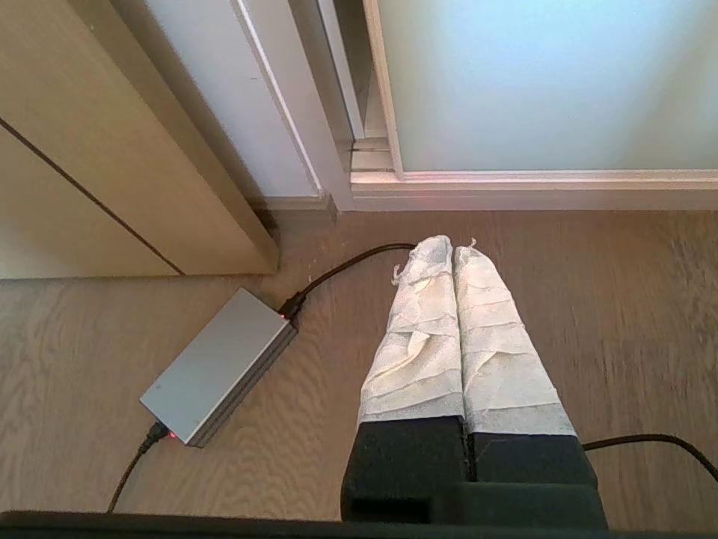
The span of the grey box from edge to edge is 109 mm.
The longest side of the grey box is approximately 203 mm.
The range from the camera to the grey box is 662 mm.
